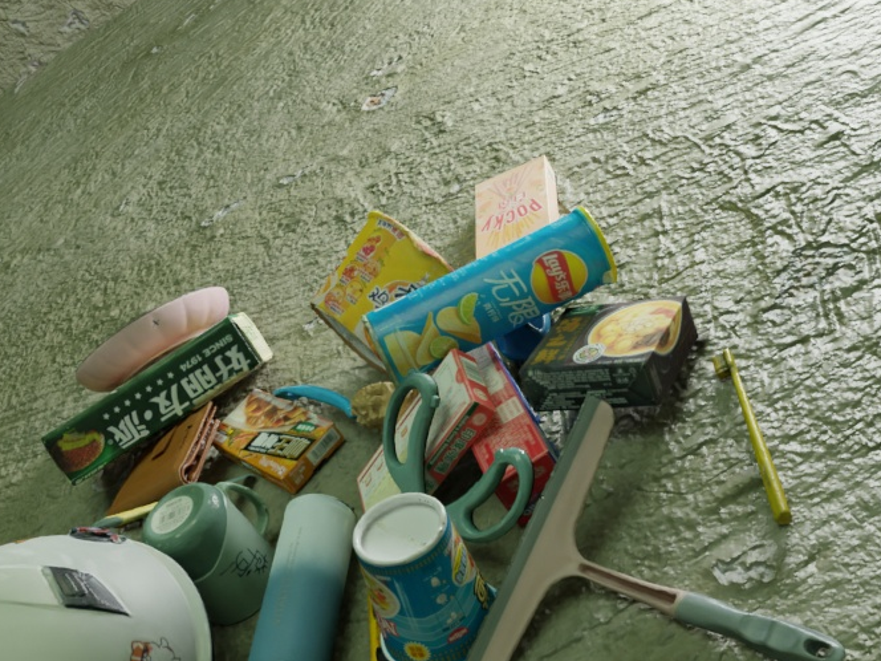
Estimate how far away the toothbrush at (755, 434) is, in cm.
90.7
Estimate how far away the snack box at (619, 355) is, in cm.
99.5
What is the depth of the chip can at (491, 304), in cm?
103.2
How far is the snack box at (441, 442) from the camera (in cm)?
101.6
